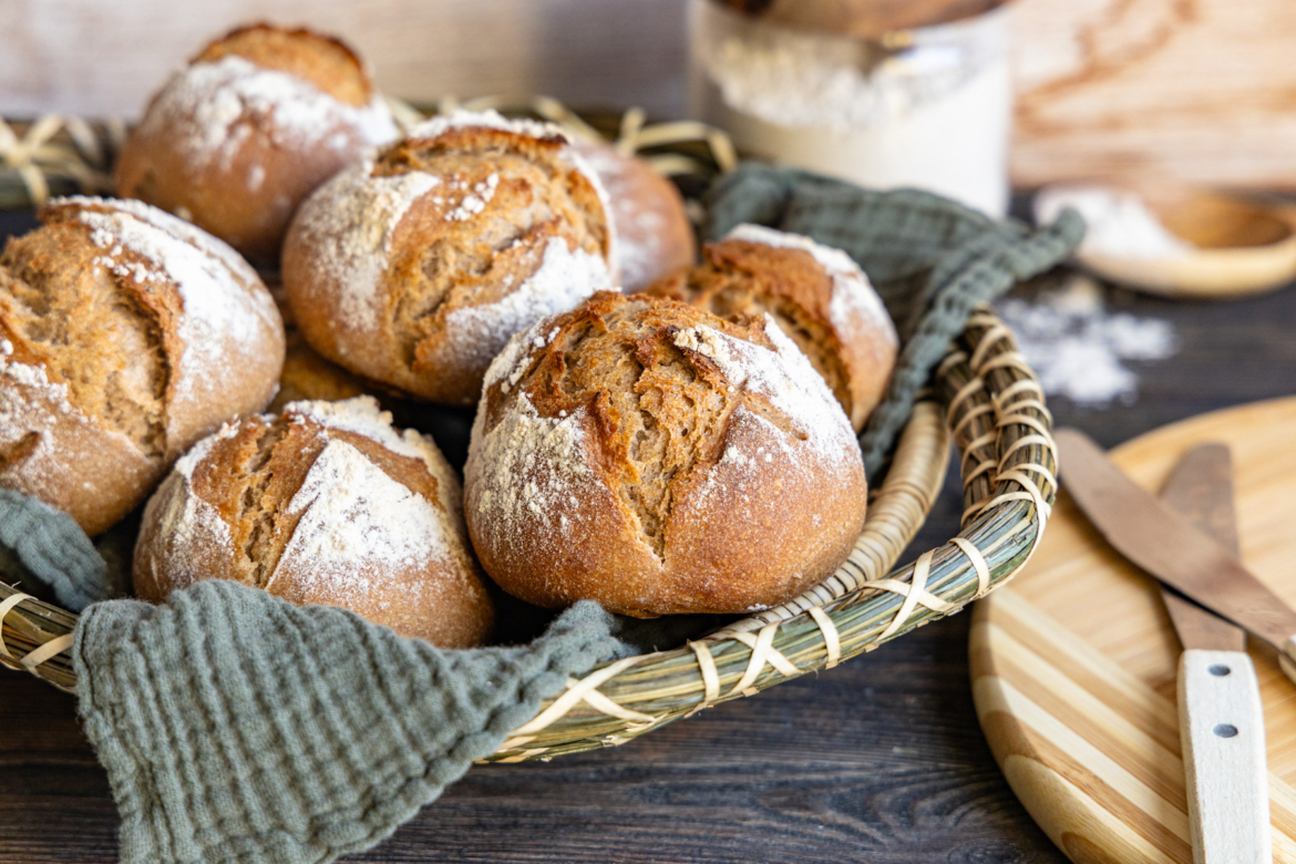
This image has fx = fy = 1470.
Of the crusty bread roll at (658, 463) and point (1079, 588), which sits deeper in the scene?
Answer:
point (1079, 588)
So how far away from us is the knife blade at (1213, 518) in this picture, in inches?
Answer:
17.0
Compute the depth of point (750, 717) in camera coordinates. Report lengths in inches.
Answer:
15.0
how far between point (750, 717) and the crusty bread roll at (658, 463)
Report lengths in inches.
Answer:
3.1
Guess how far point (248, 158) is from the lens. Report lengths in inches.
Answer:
16.6
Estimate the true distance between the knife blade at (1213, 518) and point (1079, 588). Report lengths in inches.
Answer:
2.0
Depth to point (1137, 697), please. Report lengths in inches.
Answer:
14.9
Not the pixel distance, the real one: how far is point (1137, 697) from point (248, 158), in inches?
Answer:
11.2
